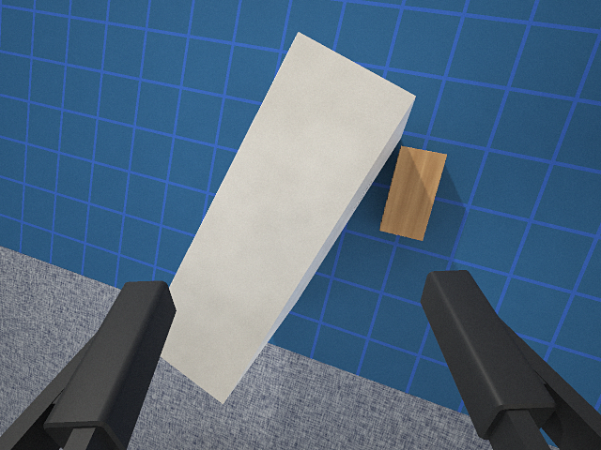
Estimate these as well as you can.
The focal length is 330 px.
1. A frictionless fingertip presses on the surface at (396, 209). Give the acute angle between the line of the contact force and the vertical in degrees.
0 degrees
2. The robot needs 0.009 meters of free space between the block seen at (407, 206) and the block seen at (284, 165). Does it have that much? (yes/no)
no
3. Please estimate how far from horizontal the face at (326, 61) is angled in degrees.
0 degrees
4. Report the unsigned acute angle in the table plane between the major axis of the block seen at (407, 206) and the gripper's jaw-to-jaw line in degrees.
76 degrees
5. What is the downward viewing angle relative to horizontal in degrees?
73 degrees
